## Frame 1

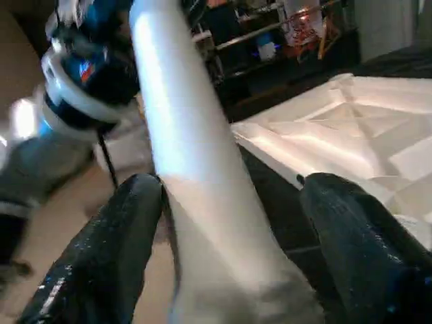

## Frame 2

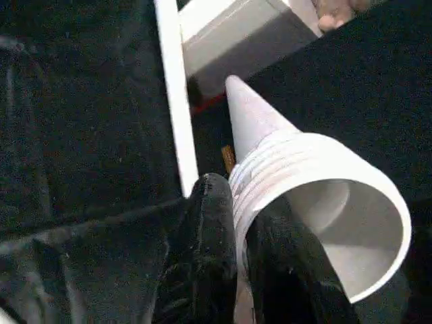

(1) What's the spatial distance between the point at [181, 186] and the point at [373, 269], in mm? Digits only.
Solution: 325
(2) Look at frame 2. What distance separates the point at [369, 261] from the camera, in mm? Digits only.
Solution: 120
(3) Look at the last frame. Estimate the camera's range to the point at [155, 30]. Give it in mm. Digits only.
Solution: 464
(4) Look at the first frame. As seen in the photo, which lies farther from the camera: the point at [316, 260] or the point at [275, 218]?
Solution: point at [275, 218]
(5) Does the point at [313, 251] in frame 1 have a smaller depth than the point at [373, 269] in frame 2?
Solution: No
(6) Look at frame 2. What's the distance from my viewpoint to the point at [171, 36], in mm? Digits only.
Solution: 456
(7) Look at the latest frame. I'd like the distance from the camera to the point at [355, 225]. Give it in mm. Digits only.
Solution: 129
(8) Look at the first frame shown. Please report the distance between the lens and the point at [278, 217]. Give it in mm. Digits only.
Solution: 367
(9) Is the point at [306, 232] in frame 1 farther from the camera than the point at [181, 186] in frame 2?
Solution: No
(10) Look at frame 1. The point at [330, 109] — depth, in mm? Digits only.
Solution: 626
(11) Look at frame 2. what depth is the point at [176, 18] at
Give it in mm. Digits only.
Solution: 479
